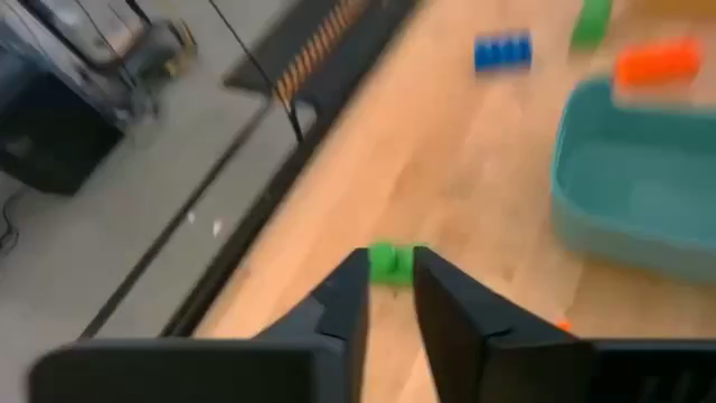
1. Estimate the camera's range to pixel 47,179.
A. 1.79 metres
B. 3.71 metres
A. 1.79 metres
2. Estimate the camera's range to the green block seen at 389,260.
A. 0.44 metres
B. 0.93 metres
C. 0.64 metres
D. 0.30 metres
D. 0.30 metres
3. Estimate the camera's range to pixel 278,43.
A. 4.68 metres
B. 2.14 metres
B. 2.14 metres
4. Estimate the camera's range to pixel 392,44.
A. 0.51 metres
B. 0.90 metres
A. 0.51 metres
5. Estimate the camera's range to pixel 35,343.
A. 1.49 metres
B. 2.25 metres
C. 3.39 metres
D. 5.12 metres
A. 1.49 metres
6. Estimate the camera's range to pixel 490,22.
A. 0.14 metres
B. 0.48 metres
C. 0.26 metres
B. 0.48 metres
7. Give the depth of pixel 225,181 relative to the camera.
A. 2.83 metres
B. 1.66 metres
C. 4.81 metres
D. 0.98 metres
B. 1.66 metres
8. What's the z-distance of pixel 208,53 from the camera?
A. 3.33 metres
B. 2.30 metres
B. 2.30 metres
